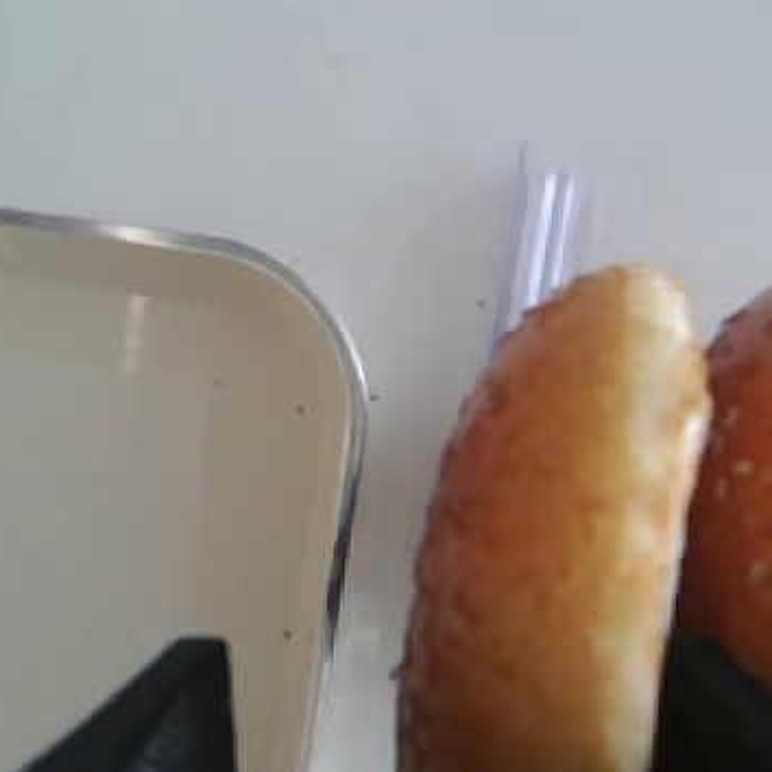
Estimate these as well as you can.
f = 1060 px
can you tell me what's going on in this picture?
it's a close-up of a pale surface with shiny brown, bread-like items on the right and part of a cream container with a metallic rim on the left. a clear, shiny plastic-looking piece pokes out behind the bread, and dark gripper fingers show at the bottom.

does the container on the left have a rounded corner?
yes, its visible corner is rounded.

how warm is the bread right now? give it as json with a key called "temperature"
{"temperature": "can't tell from the photo"}

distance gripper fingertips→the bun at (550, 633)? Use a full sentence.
Right now, the bun at (550, 633) is 0.033 metres from the gripper tips.

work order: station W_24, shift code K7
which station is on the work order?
the work order lists station W_24.

